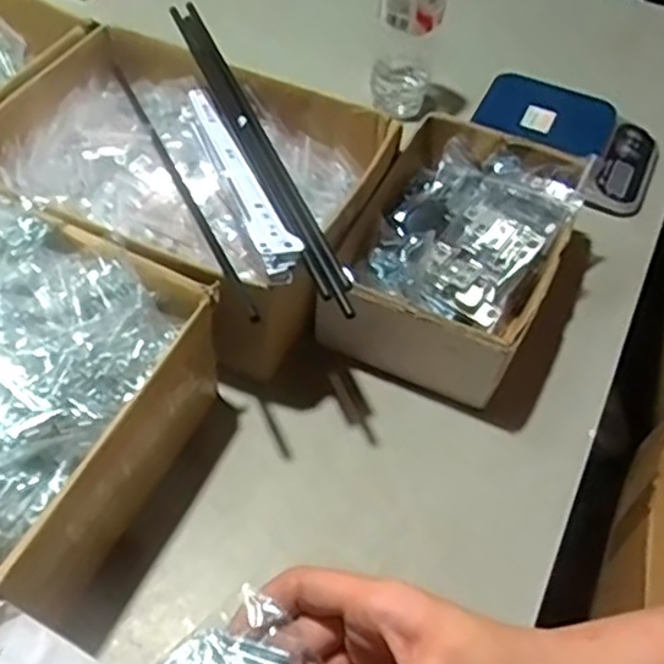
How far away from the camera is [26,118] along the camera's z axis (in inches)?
26.34

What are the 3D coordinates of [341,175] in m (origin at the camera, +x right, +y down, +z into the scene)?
(0.009, -0.148, 0.726)

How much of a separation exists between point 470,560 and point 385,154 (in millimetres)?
348

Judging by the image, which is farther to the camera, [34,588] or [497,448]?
[497,448]

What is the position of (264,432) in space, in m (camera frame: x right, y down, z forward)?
(-0.055, 0.082, 0.620)

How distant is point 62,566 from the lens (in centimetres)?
46.1

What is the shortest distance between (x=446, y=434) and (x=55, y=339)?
1.040 ft

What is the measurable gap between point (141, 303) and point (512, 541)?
33.9cm

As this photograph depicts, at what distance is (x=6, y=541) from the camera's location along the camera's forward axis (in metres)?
0.445

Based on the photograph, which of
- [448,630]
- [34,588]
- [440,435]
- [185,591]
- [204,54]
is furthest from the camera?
[204,54]

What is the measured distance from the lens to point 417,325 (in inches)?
23.68

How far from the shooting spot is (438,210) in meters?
0.709

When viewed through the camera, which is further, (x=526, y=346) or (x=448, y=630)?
(x=526, y=346)

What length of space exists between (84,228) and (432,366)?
0.979 feet

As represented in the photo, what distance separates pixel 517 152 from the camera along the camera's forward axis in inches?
29.29

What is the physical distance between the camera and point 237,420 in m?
0.629

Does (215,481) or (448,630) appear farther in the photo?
(215,481)

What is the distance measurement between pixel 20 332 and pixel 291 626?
0.269 m

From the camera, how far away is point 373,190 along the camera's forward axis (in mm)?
661

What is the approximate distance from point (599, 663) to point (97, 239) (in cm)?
43.7

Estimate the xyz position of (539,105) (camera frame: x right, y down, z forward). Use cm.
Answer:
(23.3, -25.5, 87.9)

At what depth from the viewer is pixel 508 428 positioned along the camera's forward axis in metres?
0.649

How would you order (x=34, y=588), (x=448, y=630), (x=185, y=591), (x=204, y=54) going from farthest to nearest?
1. (x=204, y=54)
2. (x=185, y=591)
3. (x=34, y=588)
4. (x=448, y=630)
